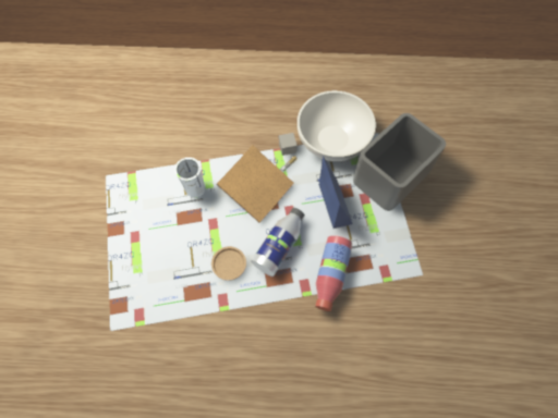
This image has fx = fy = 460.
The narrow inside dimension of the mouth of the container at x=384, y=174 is 9.3 cm.
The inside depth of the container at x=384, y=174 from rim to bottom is 10.2 cm.
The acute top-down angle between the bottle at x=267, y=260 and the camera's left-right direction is 58 degrees.
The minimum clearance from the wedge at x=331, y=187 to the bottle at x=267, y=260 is 5.1 cm.
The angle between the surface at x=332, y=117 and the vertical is 57 degrees.
